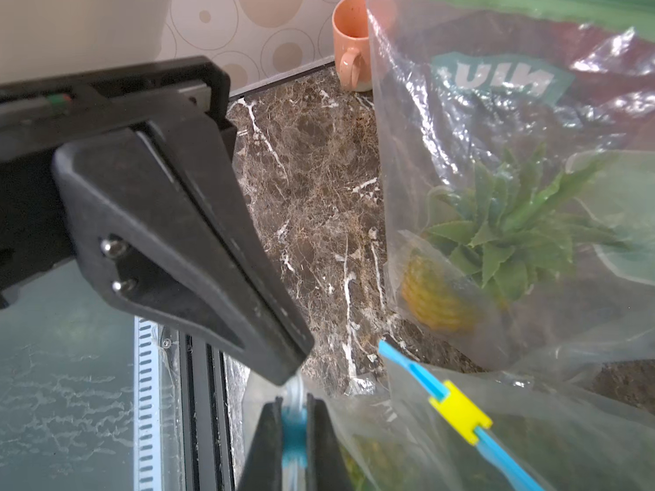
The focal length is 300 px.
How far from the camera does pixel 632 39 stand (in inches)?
4.76

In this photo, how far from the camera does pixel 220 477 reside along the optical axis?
1.114 ft

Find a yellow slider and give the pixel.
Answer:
(460, 417)

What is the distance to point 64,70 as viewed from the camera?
8.1 cm

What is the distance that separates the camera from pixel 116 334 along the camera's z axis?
15.69 inches

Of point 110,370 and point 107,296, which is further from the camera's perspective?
point 110,370

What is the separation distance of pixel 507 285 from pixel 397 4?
17.2 cm

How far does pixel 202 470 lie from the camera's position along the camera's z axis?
339 millimetres

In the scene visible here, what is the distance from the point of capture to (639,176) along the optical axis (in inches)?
6.10

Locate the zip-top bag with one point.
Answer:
(521, 463)

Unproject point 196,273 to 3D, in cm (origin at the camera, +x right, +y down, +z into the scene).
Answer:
(-3.5, 0.7, 7.5)

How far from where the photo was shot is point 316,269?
16.01 inches

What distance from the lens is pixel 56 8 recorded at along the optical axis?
71 millimetres

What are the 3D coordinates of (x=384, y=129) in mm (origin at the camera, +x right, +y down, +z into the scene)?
(35, -68, 193)

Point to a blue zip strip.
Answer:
[412,367]

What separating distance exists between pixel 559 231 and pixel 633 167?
4.4 cm

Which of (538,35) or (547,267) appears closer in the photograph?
(538,35)

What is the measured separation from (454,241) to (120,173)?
0.681 ft

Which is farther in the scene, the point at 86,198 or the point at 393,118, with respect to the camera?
the point at 393,118

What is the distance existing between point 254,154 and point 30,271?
42.2 centimetres
